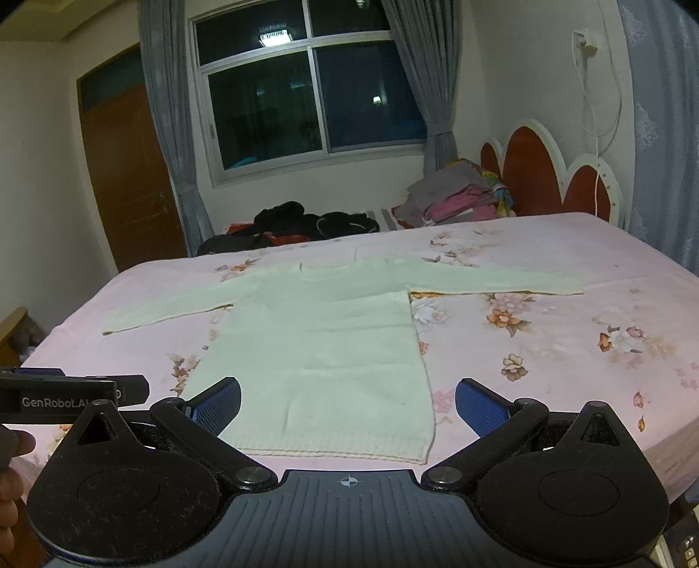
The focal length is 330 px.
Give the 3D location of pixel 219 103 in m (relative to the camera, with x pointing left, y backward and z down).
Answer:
(0.972, -1.998, -1.511)

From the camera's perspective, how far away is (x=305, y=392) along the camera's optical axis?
437mm

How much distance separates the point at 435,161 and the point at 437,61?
777 millimetres

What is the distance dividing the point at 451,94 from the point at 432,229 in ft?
5.428

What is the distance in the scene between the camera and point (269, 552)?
37 millimetres

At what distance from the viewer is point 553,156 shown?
1.246 m

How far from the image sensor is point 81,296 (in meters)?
2.132

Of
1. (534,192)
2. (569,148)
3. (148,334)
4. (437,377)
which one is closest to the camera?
(437,377)

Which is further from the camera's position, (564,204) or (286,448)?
(564,204)

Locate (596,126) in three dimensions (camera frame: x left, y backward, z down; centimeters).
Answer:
(-106.0, -93.3, -75.1)

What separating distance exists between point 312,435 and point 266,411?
79 mm

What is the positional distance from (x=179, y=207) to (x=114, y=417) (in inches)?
100.07

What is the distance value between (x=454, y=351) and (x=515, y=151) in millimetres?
1696

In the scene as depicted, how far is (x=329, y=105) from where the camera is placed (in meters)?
2.067

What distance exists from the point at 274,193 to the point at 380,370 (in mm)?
2153

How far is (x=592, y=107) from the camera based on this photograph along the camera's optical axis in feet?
2.992

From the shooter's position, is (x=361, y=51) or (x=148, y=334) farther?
(x=361, y=51)

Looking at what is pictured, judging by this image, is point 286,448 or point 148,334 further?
point 148,334

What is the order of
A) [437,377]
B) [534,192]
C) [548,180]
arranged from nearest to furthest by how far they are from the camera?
1. [437,377]
2. [548,180]
3. [534,192]

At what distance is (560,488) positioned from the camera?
45 mm

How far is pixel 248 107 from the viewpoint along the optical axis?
6.689ft

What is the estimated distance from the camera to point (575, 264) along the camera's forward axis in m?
0.658

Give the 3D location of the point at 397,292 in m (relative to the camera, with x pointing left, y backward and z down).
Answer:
(-0.099, -0.653, -0.020)
